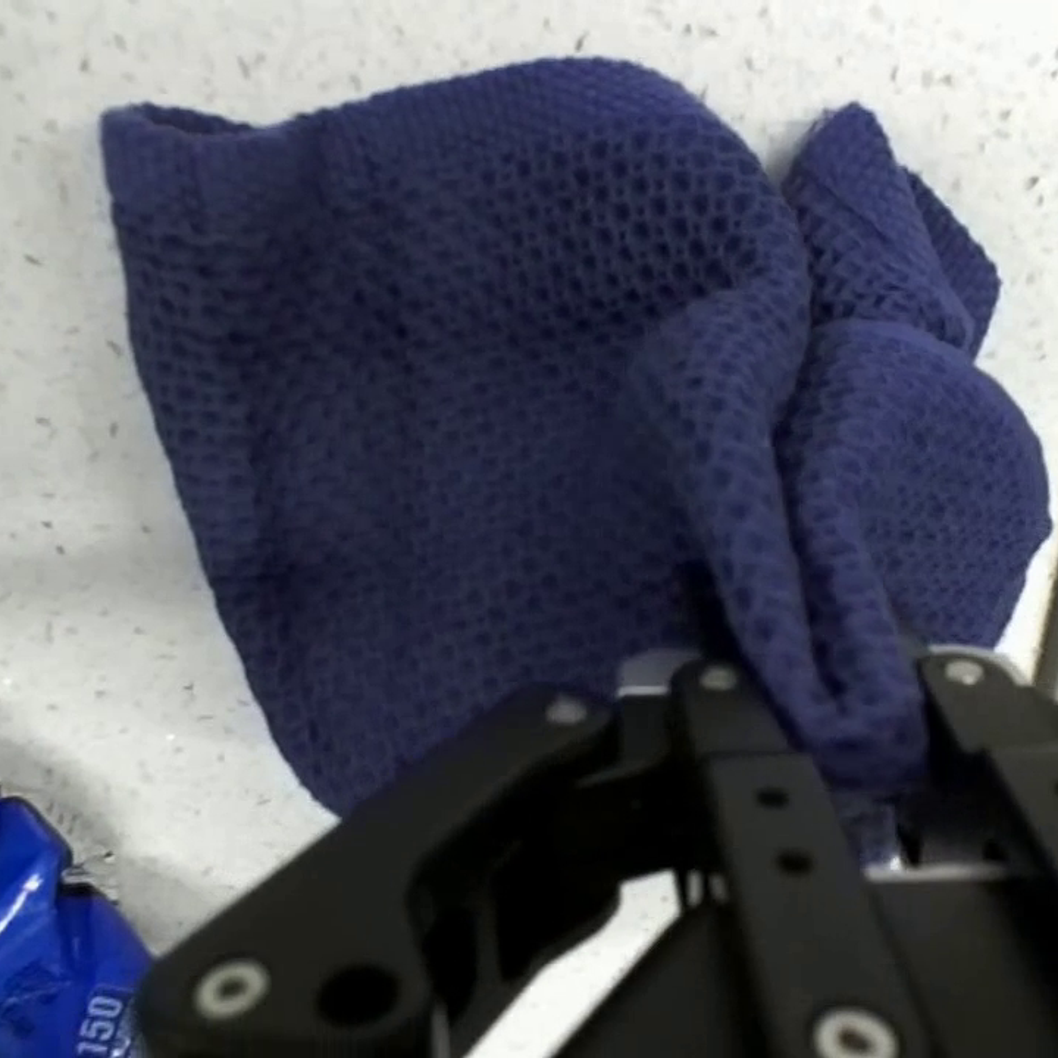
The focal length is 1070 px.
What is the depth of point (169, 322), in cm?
19.2
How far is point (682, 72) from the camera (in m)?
0.210
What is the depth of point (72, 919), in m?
0.256
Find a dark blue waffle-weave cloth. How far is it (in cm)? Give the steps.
Location: (548, 362)
Edges: (178, 489), (1006, 396)
Size in the image = √((1006 - 178)² + (489 - 396)²) = 833 px
True size ≈ 15.1 cm
Distance from the camera = focal length · true size / size in the image = 1070 · 15.1 / 833 = 19.4 cm
